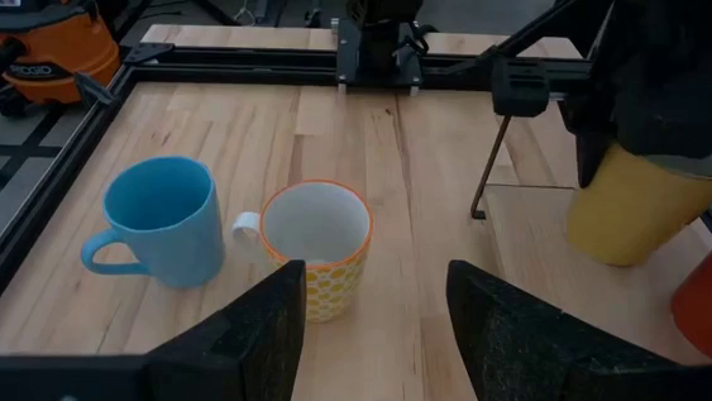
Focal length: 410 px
The blue mug seen at column 159, row 201 or the orange-rimmed patterned mug seen at column 311, row 227: which one is nearer the fingertips? Answer in a sentence. Pretty sure it's the orange-rimmed patterned mug.
